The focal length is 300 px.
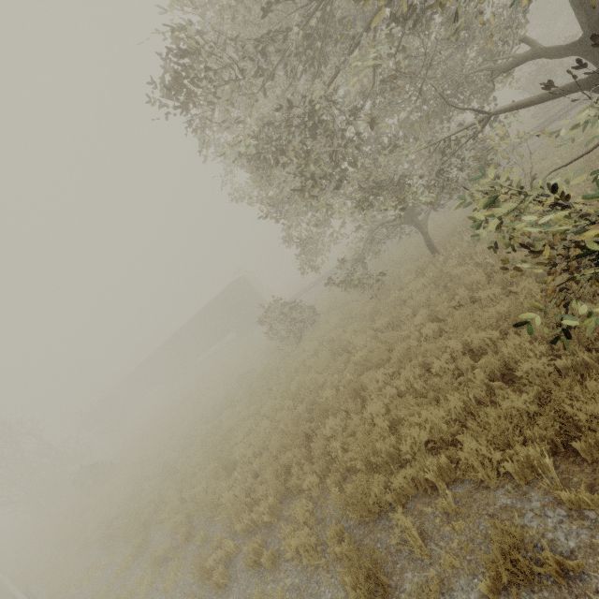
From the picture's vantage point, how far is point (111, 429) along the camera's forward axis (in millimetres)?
33219

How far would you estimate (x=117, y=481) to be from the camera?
17.0m

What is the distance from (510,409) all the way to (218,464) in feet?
27.6

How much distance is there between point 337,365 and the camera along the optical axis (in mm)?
10195

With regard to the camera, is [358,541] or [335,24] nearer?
[358,541]

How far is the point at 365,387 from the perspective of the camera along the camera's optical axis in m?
8.48

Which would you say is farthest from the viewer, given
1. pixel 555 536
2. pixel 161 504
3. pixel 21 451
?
pixel 21 451

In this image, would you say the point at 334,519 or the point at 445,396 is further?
the point at 445,396

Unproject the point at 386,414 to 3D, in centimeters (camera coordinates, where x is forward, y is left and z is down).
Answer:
(684, -198, 262)

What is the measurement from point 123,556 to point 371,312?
1177 cm

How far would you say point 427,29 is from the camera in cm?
515

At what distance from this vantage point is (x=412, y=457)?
17.4 ft

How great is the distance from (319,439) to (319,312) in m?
10.9

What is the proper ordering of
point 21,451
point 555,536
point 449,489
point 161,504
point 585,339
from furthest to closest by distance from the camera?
point 21,451
point 161,504
point 585,339
point 449,489
point 555,536

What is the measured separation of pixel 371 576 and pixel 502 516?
1768mm

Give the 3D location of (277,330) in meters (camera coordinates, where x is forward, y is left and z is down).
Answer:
(15.68, 1.15, 1.64)

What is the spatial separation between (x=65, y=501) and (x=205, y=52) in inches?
1277

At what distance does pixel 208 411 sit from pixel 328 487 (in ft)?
41.9

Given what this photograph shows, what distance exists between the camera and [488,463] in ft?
13.2

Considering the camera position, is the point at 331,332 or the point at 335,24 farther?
the point at 331,332

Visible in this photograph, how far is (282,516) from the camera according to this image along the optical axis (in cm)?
627

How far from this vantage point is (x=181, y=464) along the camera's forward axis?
41.0 ft
